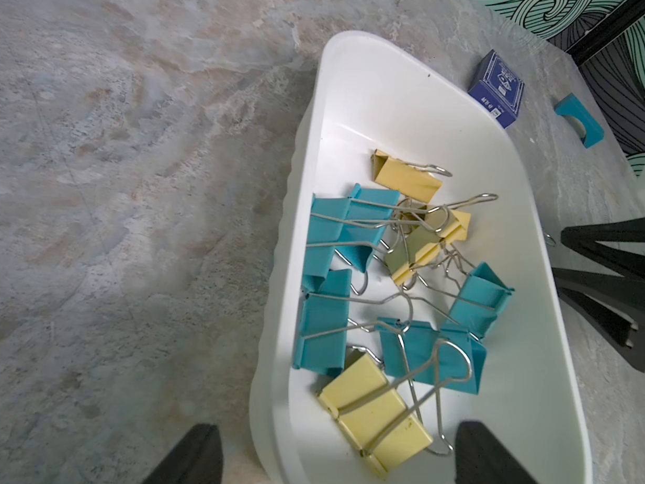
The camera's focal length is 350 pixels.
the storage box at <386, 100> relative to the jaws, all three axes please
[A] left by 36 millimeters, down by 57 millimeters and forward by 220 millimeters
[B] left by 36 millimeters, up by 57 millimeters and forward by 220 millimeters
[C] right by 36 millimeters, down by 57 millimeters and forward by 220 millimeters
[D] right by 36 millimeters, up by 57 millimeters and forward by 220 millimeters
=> D
